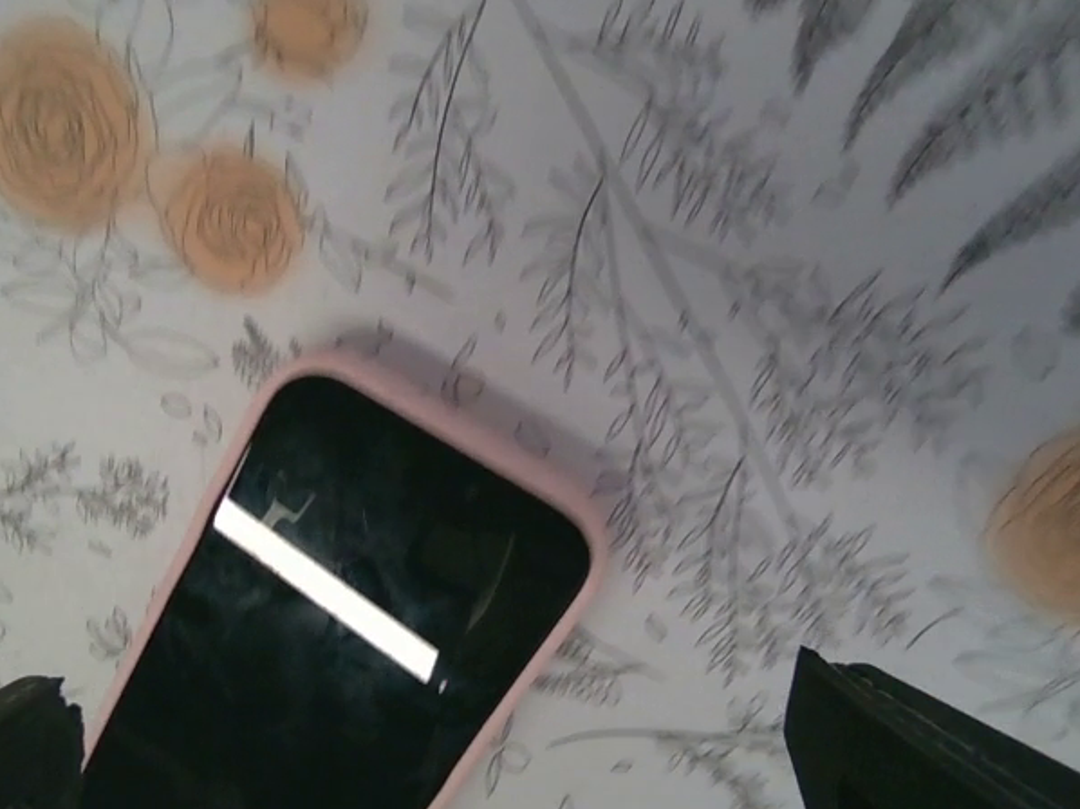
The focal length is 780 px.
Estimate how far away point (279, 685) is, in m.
0.165
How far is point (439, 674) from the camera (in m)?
0.158
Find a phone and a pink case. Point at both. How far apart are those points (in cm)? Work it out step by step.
Phone: pixel (383, 573), depth: about 15.4 cm
Pink case: pixel (383, 387), depth: about 15.6 cm
Gap across the image: about 3.7 cm
Depth gap = 15.6 - 15.4 = 0.2 cm
Distance = sqrt(gap across the image^2 + depth gap^2) = sqrt(3.7^2 + 0.2^2) = 3.7 cm
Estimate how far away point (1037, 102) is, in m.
0.127
